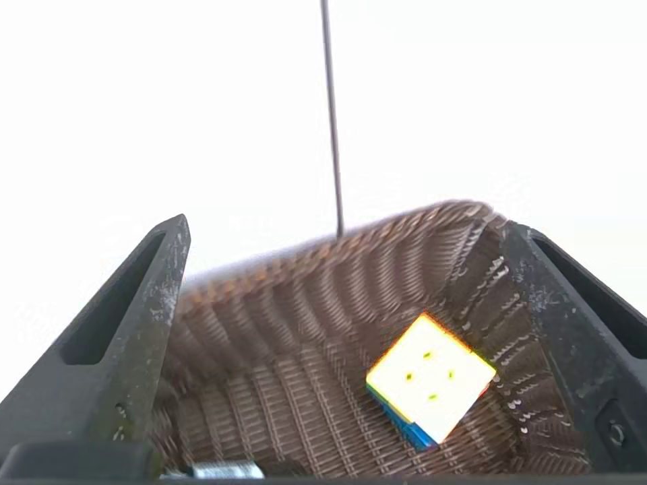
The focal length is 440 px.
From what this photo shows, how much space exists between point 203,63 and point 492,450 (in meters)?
0.305

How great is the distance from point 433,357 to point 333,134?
15.8 cm

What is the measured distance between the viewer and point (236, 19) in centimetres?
15.7

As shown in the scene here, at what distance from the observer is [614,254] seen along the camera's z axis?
0.386 metres

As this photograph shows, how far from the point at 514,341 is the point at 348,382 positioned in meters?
0.124

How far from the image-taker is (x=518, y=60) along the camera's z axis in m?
0.211

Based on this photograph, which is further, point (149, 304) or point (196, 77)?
point (196, 77)

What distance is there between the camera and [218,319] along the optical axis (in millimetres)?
298

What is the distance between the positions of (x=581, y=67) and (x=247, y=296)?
23.4cm

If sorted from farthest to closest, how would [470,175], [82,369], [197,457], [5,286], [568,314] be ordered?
[197,457]
[470,175]
[5,286]
[568,314]
[82,369]

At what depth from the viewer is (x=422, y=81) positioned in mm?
205

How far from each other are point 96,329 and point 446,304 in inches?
12.39

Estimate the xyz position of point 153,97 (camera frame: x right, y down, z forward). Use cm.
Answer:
(-6.8, -5.8, 17.2)

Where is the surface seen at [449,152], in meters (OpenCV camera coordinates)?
(0.074, -0.053, 0.257)

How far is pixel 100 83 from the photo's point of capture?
162 millimetres

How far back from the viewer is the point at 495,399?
0.323 metres

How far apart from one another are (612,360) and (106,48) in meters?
0.174

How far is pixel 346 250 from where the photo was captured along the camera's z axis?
0.954ft

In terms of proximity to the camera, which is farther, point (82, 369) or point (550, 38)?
point (550, 38)

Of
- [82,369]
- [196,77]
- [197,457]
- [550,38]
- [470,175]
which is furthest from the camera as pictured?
[197,457]

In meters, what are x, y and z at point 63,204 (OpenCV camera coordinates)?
(-0.124, -0.018, 0.203)

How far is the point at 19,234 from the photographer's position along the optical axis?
0.691ft

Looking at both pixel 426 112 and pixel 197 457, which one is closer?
pixel 426 112
